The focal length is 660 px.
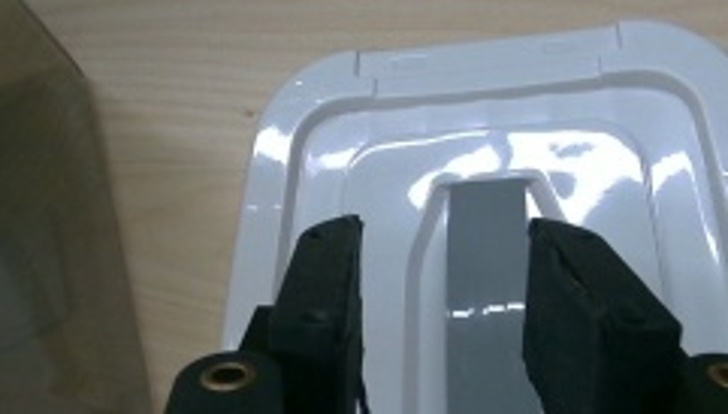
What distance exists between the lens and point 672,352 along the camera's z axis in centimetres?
7.0

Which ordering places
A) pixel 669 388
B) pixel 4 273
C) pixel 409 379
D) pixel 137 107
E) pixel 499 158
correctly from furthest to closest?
pixel 137 107, pixel 499 158, pixel 409 379, pixel 4 273, pixel 669 388

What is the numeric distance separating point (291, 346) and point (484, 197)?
5.45 inches

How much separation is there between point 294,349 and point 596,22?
0.20 meters

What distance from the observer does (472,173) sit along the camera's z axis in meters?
0.22

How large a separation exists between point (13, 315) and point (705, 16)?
0.24 metres

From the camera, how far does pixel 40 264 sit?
19.2cm

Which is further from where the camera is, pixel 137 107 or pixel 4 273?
pixel 137 107

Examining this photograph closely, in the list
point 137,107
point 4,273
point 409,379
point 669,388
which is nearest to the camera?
point 669,388

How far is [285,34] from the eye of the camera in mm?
271

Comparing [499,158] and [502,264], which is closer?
[502,264]

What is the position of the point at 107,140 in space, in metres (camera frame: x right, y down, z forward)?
(-0.104, -0.027, 0.271)

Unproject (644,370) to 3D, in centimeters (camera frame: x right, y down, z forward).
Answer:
(3.1, 1.8, 7.0)

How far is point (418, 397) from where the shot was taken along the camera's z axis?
195 millimetres

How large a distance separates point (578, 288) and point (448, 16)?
194 mm

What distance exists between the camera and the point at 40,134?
0.736 feet

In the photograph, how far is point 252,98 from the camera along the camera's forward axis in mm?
262

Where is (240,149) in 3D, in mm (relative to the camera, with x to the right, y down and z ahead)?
(-47, -22, 253)

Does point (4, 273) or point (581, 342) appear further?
point (4, 273)

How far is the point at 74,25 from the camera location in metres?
0.30

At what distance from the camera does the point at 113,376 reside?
8.00 inches

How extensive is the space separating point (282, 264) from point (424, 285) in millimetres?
49

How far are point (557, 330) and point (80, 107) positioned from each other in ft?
0.78
